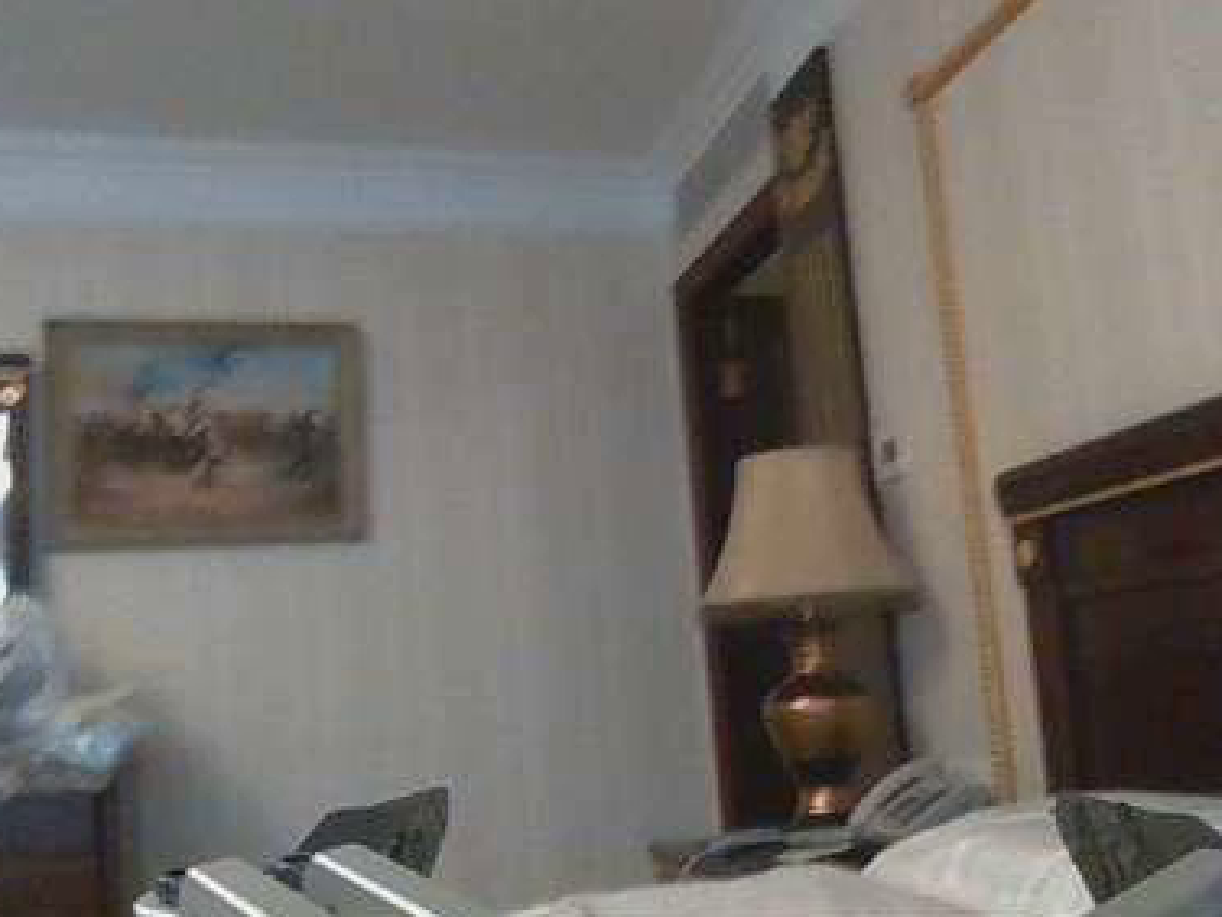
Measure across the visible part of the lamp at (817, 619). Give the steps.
Real size ≈ 59.9 cm
Edge pixels: (747, 456), (869, 739)
Size in the image = sqrt((869 - 747)^2 + (739 - 456)^2) = 308 px
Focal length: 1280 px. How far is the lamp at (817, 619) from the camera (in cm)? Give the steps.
Depth = focal length * real size / size in the image = 1280 * 59.9 / 308 = 248.9 cm
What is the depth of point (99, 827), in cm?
275.4
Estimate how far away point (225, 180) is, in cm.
354.7
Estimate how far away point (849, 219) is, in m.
2.777
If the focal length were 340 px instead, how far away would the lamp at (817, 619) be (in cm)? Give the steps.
Depth = focal length * real size / size in the image = 340 * 59.9 / 308 = 66.1 cm
